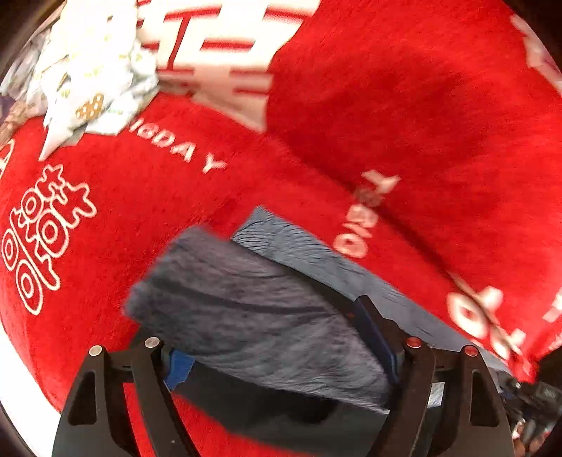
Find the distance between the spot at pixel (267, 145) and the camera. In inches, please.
11.4 inches
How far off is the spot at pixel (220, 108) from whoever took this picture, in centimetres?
28.8 centimetres
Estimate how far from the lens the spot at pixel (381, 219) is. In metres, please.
0.279 metres
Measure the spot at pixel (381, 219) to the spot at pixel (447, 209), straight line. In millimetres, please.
96 millimetres
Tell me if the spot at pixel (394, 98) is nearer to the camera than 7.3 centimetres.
No
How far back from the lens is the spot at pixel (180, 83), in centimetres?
25.6 centimetres
